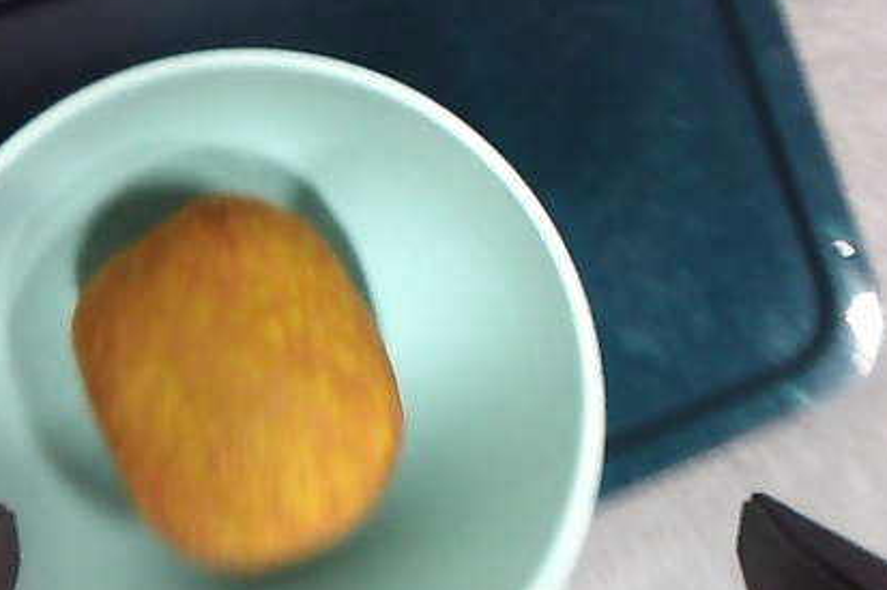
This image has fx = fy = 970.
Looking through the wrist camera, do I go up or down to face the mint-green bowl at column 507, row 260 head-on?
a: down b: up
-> b
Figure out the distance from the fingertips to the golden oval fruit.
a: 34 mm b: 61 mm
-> b
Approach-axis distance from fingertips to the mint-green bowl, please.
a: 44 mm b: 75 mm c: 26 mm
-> b
